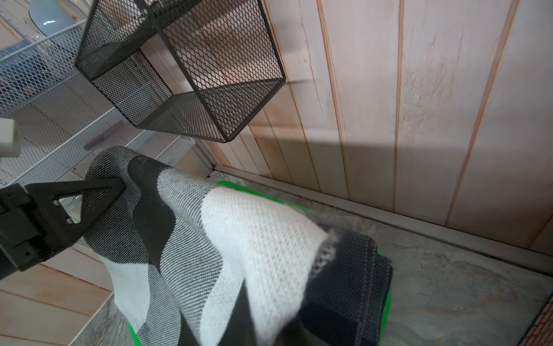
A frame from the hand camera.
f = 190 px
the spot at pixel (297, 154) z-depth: 42.3 cm
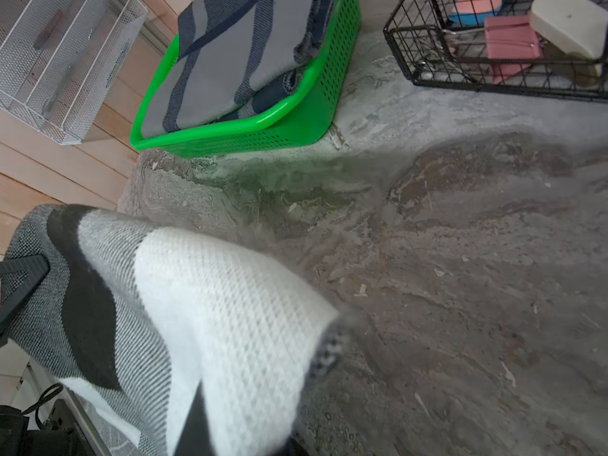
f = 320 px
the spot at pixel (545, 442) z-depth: 21.8 cm
